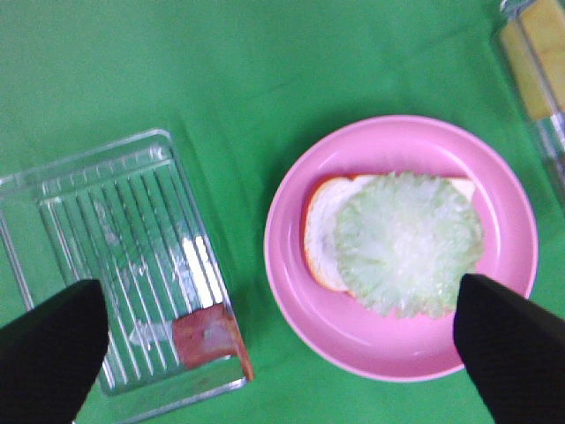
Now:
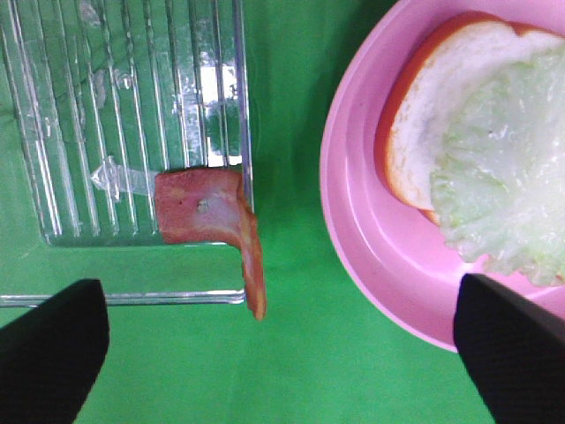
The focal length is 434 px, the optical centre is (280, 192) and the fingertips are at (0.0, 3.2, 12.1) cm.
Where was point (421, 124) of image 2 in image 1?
[320, 241]
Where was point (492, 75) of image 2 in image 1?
[345, 204]
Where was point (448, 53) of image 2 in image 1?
[319, 200]
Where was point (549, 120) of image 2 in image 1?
[388, 218]
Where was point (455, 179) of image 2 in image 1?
[352, 267]
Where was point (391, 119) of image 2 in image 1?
[303, 244]
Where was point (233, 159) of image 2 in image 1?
[218, 298]
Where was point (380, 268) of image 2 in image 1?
[336, 340]
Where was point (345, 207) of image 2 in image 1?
[297, 305]
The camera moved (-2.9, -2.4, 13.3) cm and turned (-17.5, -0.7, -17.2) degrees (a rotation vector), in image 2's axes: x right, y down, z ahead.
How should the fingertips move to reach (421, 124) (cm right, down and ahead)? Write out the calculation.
Same point in image 1: (320, 241)
Lens distortion: small
Corrected for the turn = (320, 241) rotated by (17.5, 0.7, 17.2) degrees = (329, 120)
Shift in x = 329 - 421 = -92 px
Pixels from centre = 329 - 280 = 49 px
Depth = (focal length · move right - pixels from centre · move ahead) / shift = (434 · (-2.9) - 49 · 13.3) / (-92) = (-1258.6 - 651.7) / (-92) = -1910.3 / (-92) = 20.8 cm
Right of the camera = (x - centre x) · depth / focal length = (421 - 280) · 20.8 / 434 = 6.8 cm
Down from the camera = (y - centre y) · depth / focal length = (124 - 192) · 20.8 / 434 = -3.3 cm
Offset = (right, down, depth) - fingertips = (6.8, -3.3, 20.8) - (0.0, 3.2, 12.1) = (6.8, -6.5, 8.7) cm
Would closing now pinch that exact spot? no
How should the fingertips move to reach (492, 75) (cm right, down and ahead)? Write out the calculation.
Same point in image 1: (345, 204)
Lens distortion: small
Corrected for the turn = (345, 204) rotated by (17.5, 0.7, 17.2) degrees = (366, 91)
Shift in x = 366 - 492 = -126 px
Pixels from centre = 366 - 280 = 86 px
Depth = (focal length · move right - pixels from centre · move ahead) / shift = (434 · (-2.9) - 86 · 13.3) / (-126) = (-1258.6 - 1143.8) / (-126) = -2402.4 / (-126) = 19.1 cm
Right of the camera ≈ 9.1 cm
Down from the camera ≈ -5.1 cm
Offset = (right, down, depth) - fingertips = (9.1, -5.1, 19.1) - (0.0, 3.2, 12.1) = (9.1, -8.3, 7.0) cm
Would closing now pinch that exact spot? no
